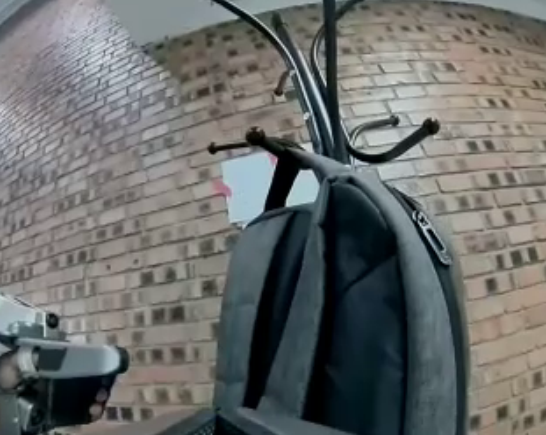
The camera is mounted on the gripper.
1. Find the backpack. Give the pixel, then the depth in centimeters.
355,311, 15.5 centimeters
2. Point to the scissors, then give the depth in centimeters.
not in view
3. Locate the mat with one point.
no mat in this image
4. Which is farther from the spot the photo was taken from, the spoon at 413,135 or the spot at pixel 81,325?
no spoon in view
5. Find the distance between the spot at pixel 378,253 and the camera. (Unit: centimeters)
16.6 centimeters
